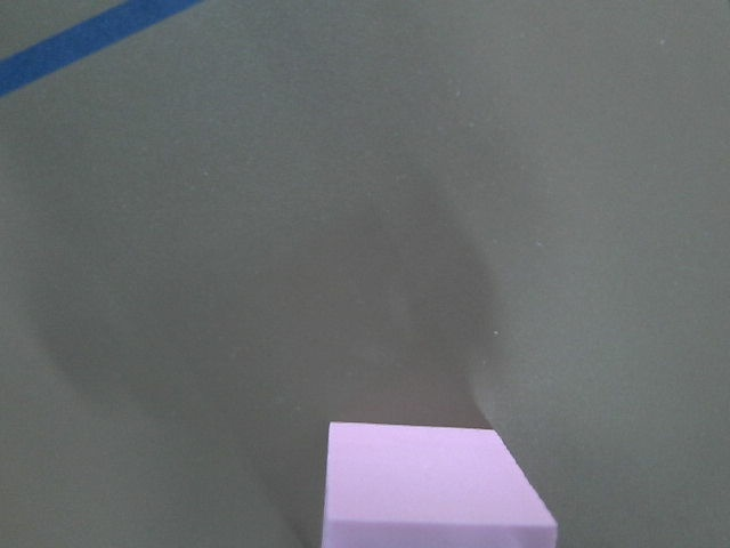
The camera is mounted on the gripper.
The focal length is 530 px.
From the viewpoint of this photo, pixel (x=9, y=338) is 0.19 metres away.
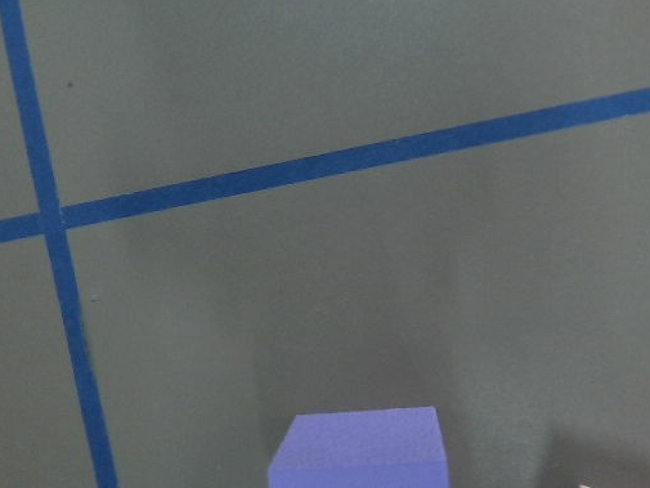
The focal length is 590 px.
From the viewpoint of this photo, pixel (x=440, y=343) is 0.24 metres away.
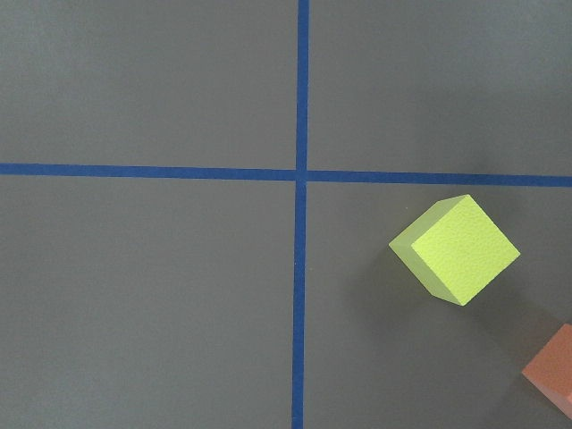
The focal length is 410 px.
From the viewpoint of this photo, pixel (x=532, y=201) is 0.38 metres away.
